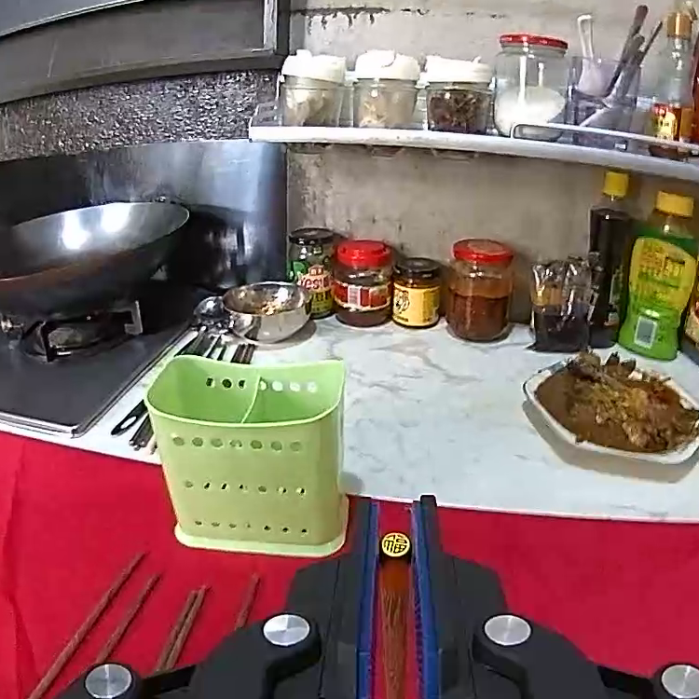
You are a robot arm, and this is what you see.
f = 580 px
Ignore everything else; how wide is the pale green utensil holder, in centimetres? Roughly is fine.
Roughly 14 cm.
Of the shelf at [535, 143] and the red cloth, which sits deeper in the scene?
The more distant is the shelf.
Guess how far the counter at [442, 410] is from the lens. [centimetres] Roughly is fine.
The camera is 65 cm from the counter.
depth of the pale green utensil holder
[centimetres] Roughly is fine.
Its depth is about 39 cm.
